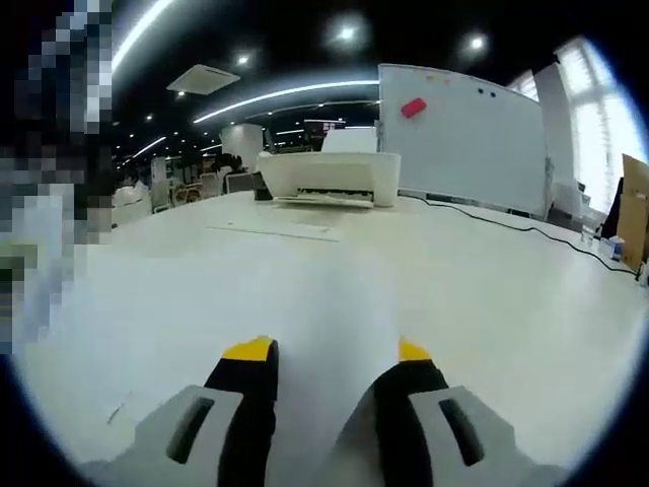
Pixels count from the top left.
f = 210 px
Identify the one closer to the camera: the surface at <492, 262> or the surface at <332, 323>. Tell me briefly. Should be the surface at <332, 323>.
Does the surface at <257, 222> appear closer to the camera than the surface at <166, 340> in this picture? Nope
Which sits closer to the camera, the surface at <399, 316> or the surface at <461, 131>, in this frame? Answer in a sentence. The surface at <399, 316> is nearer.
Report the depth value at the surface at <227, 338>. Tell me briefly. Somewhere near 5.0 inches.
